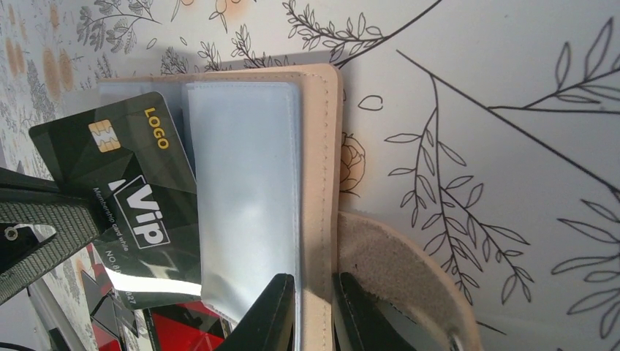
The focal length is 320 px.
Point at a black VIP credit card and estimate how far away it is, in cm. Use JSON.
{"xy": [110, 149], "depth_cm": 12.0}
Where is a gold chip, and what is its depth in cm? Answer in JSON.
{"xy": [101, 131], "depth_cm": 11.8}
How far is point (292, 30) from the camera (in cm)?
9.1
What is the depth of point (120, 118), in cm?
11.6
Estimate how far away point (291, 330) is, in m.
0.086
